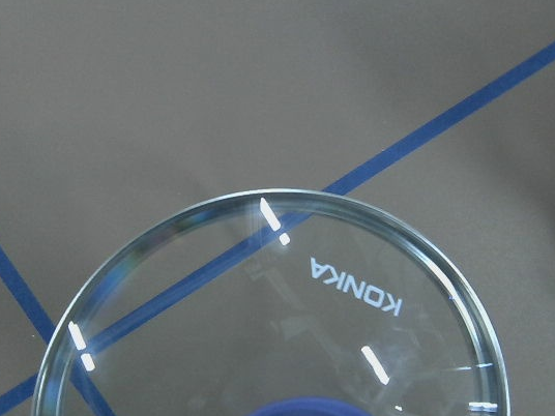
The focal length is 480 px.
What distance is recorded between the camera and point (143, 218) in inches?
11.28

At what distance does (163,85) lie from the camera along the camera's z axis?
286 millimetres

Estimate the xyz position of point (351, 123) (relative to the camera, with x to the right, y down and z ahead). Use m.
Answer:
(0.045, -0.052, 0.297)

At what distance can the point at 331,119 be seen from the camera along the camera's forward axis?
29.6cm

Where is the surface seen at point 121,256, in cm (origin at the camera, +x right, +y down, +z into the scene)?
(-6.7, 2.1, 20.4)

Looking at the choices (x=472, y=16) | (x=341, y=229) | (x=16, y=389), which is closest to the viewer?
(x=341, y=229)

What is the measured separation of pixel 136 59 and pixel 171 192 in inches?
3.21

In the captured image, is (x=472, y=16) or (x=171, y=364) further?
(x=472, y=16)

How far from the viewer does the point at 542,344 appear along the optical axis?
1.022 feet

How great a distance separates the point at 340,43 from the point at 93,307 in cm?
20.6

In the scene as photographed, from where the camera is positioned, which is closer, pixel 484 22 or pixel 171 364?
pixel 171 364

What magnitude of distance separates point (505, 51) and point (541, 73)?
0.027m

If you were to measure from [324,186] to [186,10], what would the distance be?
0.134 metres

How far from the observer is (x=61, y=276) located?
28.3 centimetres

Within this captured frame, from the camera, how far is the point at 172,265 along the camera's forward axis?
0.286 metres

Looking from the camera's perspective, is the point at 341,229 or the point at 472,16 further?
the point at 472,16

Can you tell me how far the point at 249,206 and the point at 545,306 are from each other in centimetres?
21.7

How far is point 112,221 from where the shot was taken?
28.5 cm

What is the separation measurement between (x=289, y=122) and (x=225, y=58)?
0.178 ft

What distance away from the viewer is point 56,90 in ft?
0.918

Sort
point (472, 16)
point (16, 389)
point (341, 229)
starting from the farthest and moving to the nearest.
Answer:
1. point (472, 16)
2. point (16, 389)
3. point (341, 229)

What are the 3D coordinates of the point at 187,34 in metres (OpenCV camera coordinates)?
(-0.053, -0.103, 0.286)

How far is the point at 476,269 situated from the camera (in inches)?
12.06
